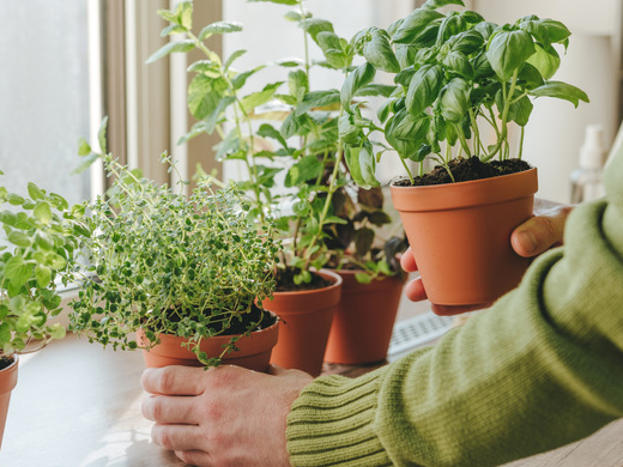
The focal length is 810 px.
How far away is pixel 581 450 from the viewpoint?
927 millimetres

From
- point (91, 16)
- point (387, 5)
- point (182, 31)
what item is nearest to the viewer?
point (182, 31)

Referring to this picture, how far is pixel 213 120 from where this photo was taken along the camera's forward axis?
1.08 metres

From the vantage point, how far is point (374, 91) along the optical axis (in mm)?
938

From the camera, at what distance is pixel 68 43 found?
4.44ft

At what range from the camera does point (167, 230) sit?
87 cm

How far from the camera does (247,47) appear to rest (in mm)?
1708

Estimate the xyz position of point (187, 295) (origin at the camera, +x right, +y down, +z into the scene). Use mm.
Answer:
(-134, 66, 866)

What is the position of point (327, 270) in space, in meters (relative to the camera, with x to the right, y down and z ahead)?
(0.02, 0.06, 1.23)

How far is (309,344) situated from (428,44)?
415 mm

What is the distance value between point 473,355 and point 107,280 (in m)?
0.41

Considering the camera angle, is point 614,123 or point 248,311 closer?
point 248,311

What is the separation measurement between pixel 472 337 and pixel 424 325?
886mm

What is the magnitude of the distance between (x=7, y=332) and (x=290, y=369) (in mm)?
388

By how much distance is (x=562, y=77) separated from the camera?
245 cm

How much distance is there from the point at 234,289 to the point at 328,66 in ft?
1.22

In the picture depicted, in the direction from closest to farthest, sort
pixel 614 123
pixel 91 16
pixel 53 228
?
pixel 53 228
pixel 91 16
pixel 614 123

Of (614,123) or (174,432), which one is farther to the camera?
(614,123)

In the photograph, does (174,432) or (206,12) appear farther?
(206,12)

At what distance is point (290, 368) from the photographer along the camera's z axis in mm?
1080

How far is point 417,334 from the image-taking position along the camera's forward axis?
4.77 feet

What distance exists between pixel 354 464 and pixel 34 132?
2.82 ft

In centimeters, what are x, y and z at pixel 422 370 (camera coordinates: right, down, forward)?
(9, 11, 68)
